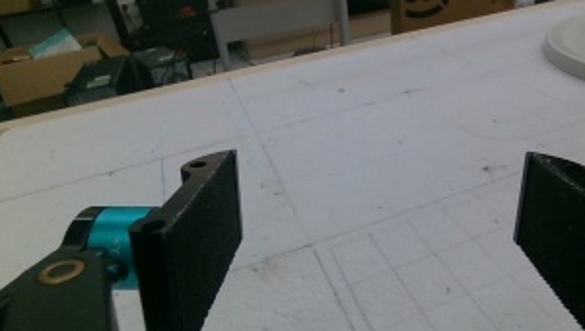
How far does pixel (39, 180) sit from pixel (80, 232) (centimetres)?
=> roughly 24.9 centimetres
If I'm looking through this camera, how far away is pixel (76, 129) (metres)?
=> 0.364 metres, roughly.
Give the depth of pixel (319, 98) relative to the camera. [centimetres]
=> The camera is 34.1 centimetres from pixel (319, 98).
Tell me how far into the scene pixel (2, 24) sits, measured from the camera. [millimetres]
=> The camera is 2684 millimetres from pixel (2, 24).
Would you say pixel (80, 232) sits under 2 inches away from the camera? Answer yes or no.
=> No.
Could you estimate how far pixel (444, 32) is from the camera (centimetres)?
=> Estimated at 44.4 centimetres.
